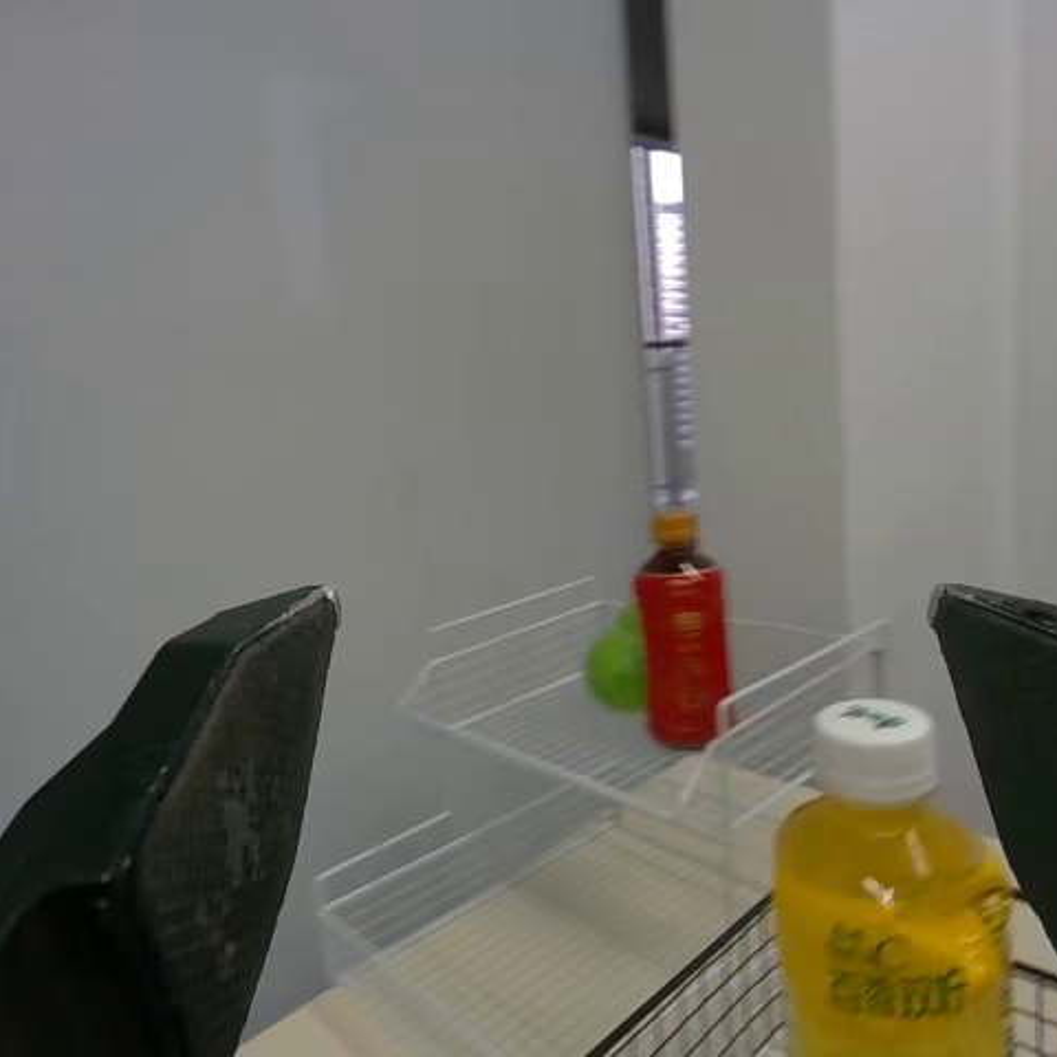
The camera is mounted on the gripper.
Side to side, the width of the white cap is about 0.029 m.
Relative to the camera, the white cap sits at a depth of 0.211 m.
